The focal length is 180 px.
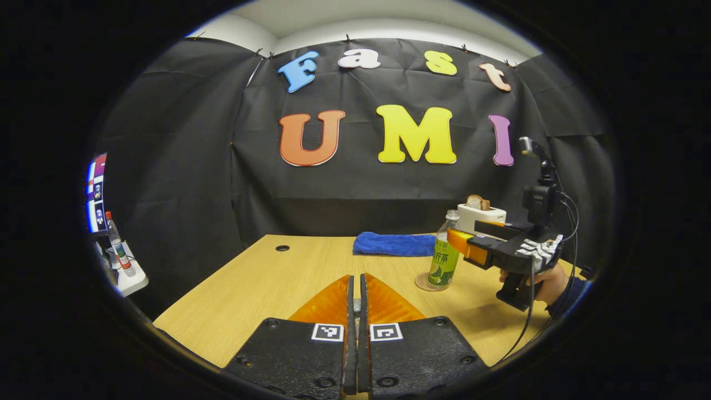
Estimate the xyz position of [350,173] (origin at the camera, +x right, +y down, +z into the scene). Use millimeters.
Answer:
(-16, -143, 704)

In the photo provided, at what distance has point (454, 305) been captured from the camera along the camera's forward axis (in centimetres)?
26.7

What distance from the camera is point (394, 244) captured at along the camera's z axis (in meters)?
0.58

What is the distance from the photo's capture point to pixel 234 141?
679mm

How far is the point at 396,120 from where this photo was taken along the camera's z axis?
2.189 ft

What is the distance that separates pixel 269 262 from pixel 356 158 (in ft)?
1.79

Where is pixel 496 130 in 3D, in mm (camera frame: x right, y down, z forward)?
(669, -394, 568)

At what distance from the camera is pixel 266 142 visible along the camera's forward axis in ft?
2.33

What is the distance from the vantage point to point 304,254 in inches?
21.99

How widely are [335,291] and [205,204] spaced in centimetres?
78.4

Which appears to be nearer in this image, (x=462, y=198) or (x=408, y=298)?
(x=408, y=298)

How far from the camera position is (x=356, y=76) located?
66.7 centimetres

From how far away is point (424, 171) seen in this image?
2.219 feet

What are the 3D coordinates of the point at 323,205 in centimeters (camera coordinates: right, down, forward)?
(-13.0, 0.5, 72.1)

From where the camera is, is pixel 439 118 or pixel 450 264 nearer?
pixel 450 264

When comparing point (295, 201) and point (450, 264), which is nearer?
point (450, 264)

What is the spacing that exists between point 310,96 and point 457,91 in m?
0.74

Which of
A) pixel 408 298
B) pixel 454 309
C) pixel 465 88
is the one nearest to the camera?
pixel 454 309

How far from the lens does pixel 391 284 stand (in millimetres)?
384

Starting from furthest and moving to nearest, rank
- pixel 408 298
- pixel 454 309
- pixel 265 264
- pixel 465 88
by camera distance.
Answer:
pixel 465 88 > pixel 265 264 > pixel 408 298 > pixel 454 309

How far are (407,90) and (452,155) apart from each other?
0.40 m

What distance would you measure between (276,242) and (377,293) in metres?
0.65

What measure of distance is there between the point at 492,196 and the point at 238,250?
4.124ft
